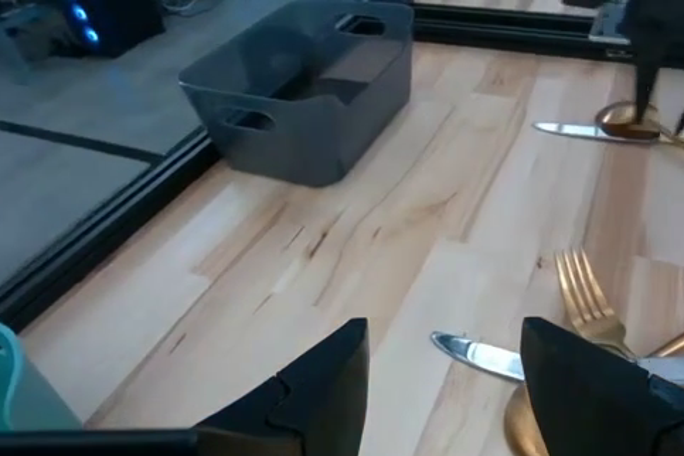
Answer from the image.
Along where the gripper points, the separation between its tips and the gold fork is 137 mm.
In the end effector's own frame, reaching the silver knife blade at (571, 129) takes a move of 139 mm to the right, 25 mm up and 329 mm forward.
To line the gripper up with the gold fork, it needs to move 102 mm to the right.
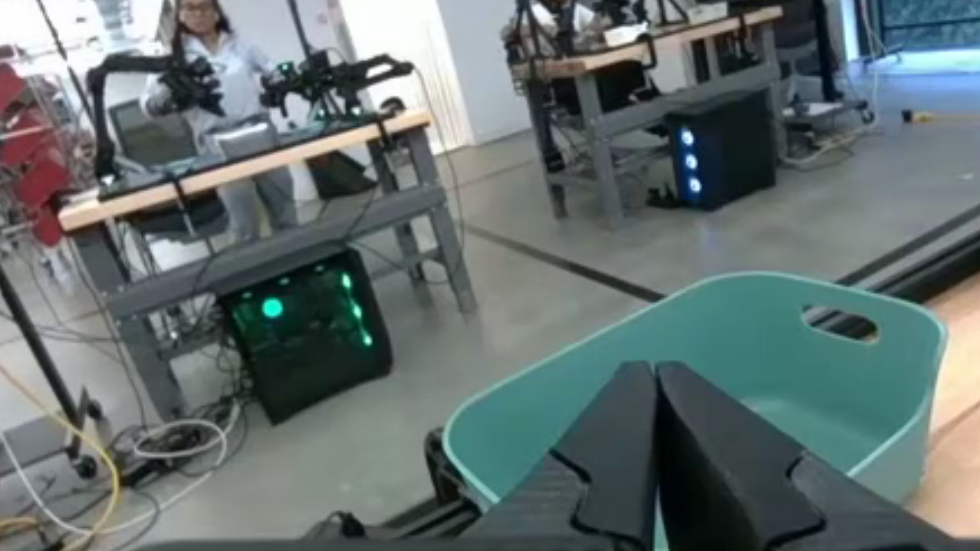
Along where the gripper points, the separation between its tips and the teal bin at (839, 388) is 242 mm.
To line the gripper up with the teal bin, it needs to move 123 mm to the right.
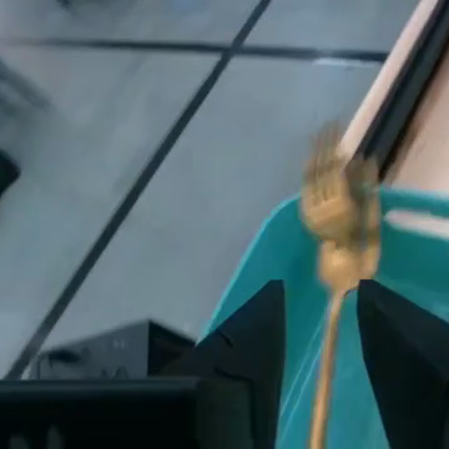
Along where the gripper points, the separation between its tips and the gold handle is 61 mm.
To line the gripper up with the gold handle, it needs to move 13 mm to the right.
